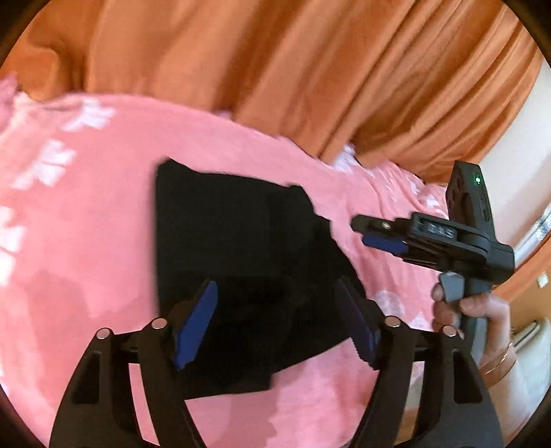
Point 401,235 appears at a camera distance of 6.8 in.
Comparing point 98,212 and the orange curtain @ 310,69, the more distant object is the orange curtain @ 310,69.
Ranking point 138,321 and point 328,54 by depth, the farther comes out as point 328,54.
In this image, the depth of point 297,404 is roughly 6.1 in.
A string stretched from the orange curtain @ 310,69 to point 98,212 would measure 17.7 in.
